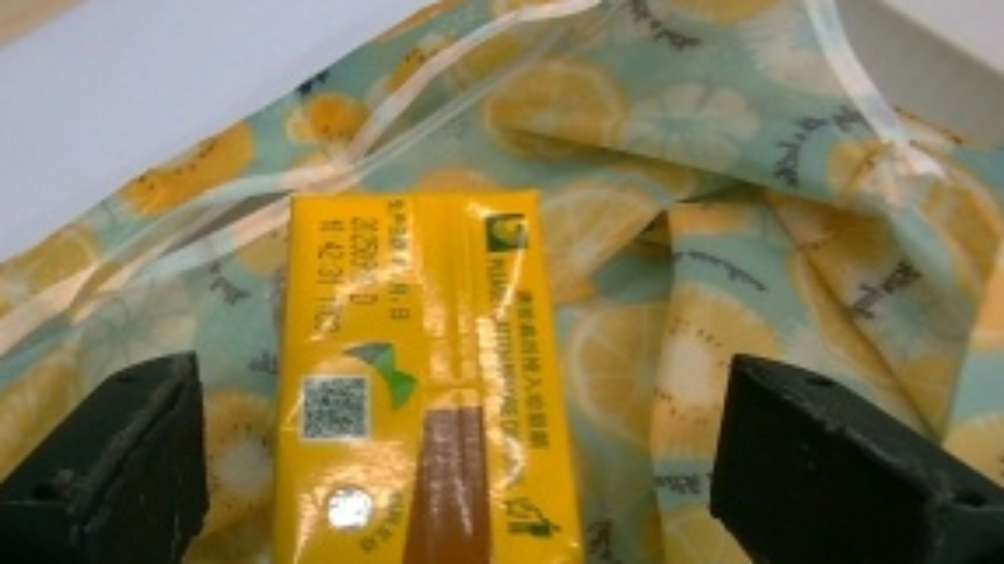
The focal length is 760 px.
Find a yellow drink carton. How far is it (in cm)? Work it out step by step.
Position in the image: (425, 408)
Edges: (279, 435), (569, 430)
Size in the image = sqrt((569 - 279)^2 + (435 - 430)^2) = 290 px
Actual size ≈ 4.0 cm
Distance from the camera = focal length * actual size / size in the image = 760 * 4.0 / 290 = 10.5 cm
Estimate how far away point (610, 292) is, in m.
0.225
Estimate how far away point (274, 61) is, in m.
0.293
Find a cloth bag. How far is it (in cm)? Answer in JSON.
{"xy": [736, 159], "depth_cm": 19.9}
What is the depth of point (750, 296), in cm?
18.5
